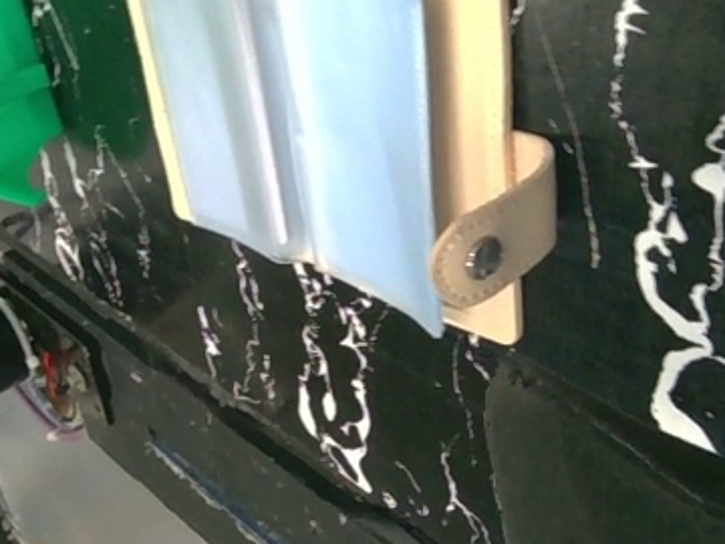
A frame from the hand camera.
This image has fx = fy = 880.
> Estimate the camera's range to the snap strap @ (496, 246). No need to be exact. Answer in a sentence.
The camera sees the snap strap @ (496, 246) at a depth of 8 in.
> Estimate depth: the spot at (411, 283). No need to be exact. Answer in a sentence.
Looking through the camera, the spot at (411, 283) is about 10 in away.
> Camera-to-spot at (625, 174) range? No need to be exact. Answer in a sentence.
The camera is separated from the spot at (625, 174) by 8 in.
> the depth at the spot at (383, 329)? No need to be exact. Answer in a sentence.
The spot at (383, 329) sits 12 in from the camera.
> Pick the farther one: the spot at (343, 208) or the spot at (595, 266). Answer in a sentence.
Given the spot at (343, 208) and the spot at (595, 266), the farther one from the lens is the spot at (343, 208).
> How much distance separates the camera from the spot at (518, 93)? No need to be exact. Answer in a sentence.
The picture puts the spot at (518, 93) at a depth of 8 in.
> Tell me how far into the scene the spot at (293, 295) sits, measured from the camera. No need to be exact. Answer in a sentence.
The depth of the spot at (293, 295) is 13 in.
